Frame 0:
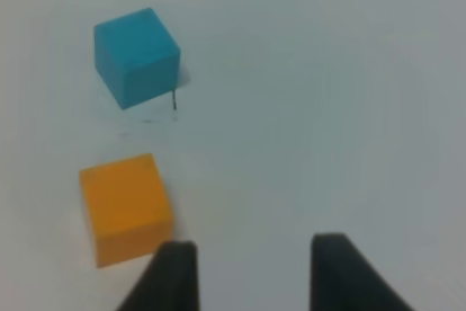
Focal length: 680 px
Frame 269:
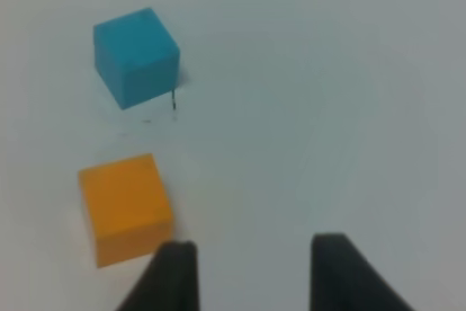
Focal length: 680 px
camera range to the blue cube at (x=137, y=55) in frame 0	411 millimetres
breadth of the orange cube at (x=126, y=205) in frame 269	41 millimetres
